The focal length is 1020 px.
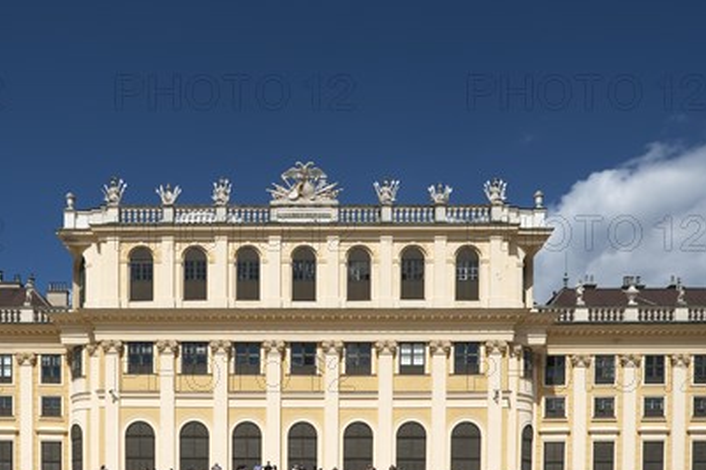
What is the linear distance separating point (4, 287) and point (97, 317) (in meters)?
14.5

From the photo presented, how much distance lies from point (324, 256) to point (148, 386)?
11.1m

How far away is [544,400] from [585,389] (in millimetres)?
2244

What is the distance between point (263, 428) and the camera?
50.6m

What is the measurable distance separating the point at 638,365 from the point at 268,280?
2036 cm

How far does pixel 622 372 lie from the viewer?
2166 inches

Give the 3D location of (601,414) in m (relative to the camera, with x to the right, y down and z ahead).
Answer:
(13.20, 9.59, 54.75)

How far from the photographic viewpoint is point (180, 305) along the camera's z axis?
50840mm

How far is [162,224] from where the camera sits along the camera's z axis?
51.1m

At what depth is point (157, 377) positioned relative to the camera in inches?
1992

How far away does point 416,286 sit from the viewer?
170 feet

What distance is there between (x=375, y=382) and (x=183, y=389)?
9.69 metres

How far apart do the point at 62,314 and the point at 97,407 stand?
5200 millimetres

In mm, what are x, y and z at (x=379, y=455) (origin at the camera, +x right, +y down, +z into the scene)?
(1325, 11006, 50593)

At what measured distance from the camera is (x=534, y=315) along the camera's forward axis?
52.2m

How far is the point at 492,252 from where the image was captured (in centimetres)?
5189

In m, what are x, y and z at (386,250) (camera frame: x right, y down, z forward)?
(1.68, 0.81, 51.51)

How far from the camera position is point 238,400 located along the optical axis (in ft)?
166
